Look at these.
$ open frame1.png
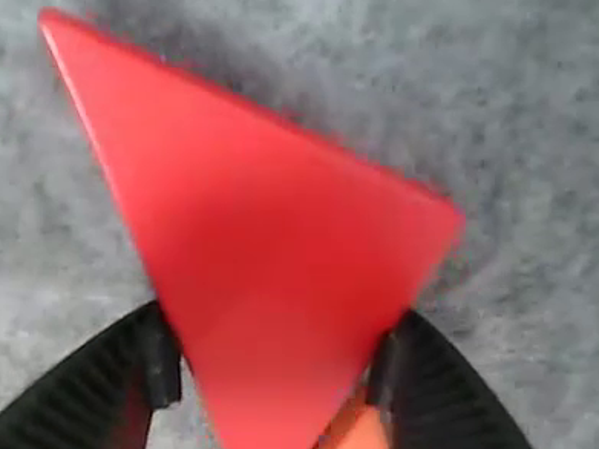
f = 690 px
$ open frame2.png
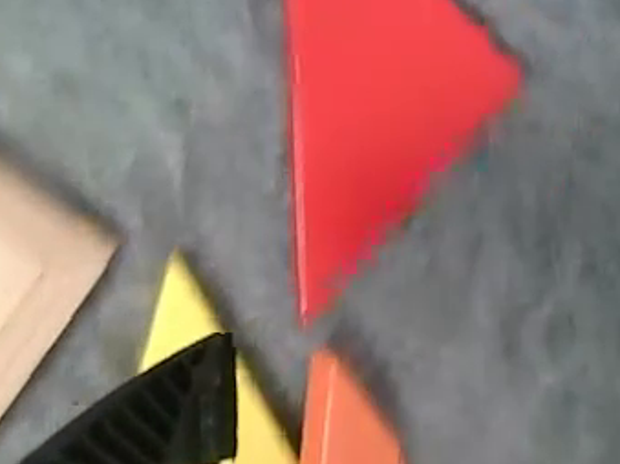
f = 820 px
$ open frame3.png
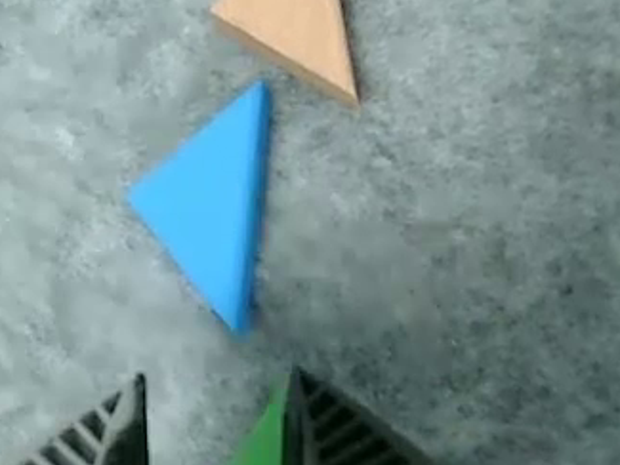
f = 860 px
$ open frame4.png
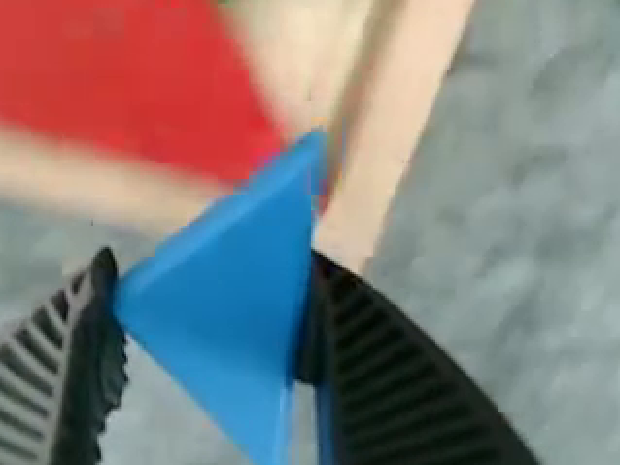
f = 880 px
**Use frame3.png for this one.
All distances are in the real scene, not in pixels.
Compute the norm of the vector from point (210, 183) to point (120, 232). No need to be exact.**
They're about 24mm apart.

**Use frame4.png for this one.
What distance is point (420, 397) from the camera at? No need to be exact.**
Around 100mm.

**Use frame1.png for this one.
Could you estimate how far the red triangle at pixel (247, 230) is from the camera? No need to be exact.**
About 105mm from the camera.

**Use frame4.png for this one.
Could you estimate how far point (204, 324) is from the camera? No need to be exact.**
Close to 116mm.

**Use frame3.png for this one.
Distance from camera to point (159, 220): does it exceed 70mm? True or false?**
true

